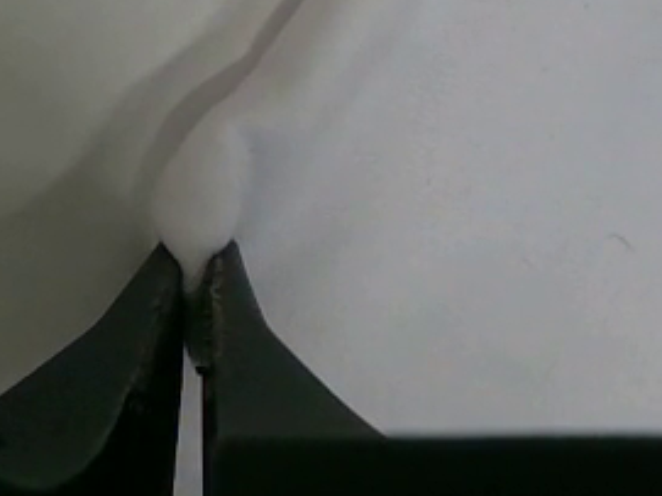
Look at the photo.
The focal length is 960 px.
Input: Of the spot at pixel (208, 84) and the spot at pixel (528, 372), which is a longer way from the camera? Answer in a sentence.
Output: Of the spot at pixel (208, 84) and the spot at pixel (528, 372), the more remote from the camera is the spot at pixel (528, 372).
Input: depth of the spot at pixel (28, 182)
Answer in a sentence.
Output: Seen from the camera, the spot at pixel (28, 182) lies at a depth of 5.2 in.
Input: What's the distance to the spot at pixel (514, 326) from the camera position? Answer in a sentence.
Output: From the viewpoint of this photo, the spot at pixel (514, 326) is 7.5 in away.
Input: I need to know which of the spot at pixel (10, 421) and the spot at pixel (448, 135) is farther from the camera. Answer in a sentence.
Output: Measured from the camera, the farther of the spot at pixel (10, 421) and the spot at pixel (448, 135) is the spot at pixel (448, 135).
